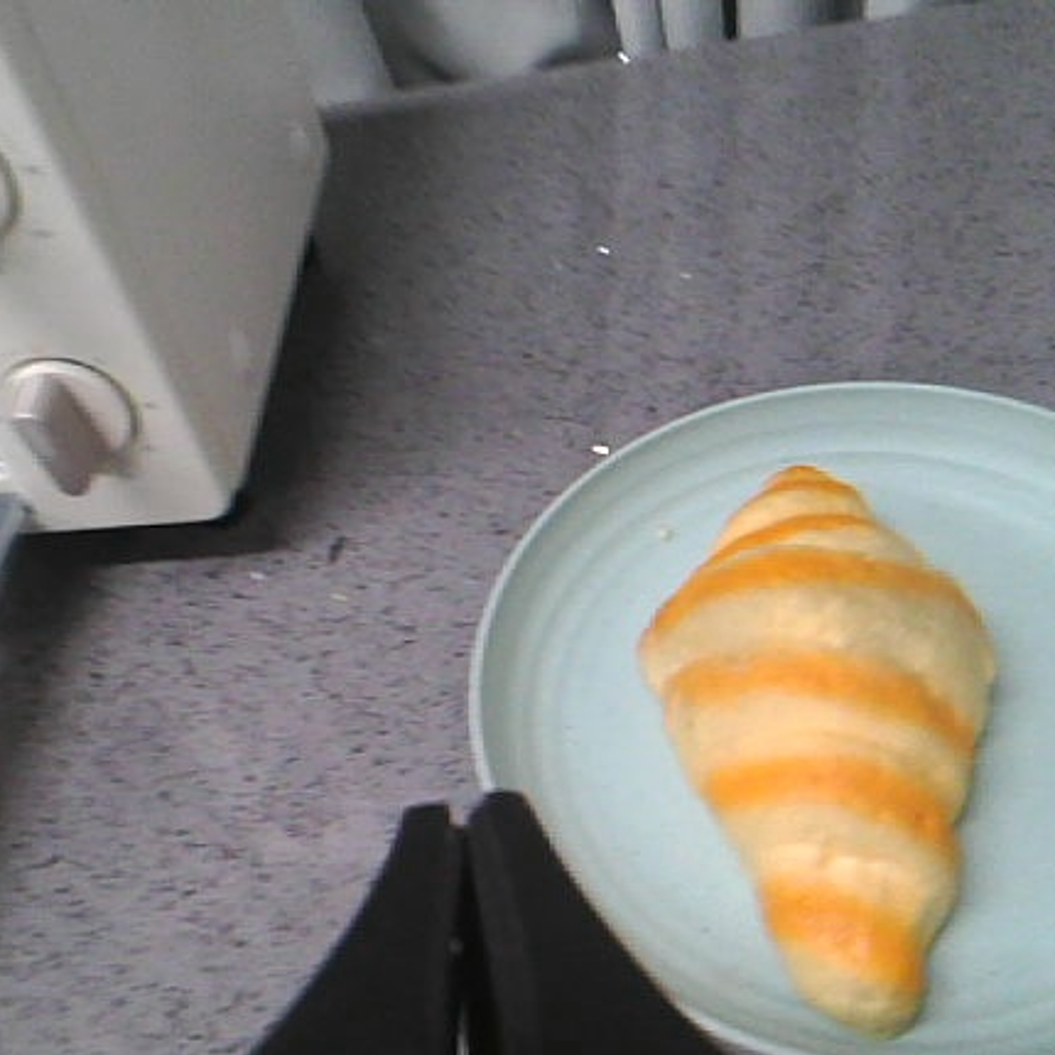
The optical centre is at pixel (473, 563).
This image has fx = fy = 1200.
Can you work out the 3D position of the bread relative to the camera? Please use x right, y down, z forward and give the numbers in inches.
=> (3.1, 0.9, 10.9)
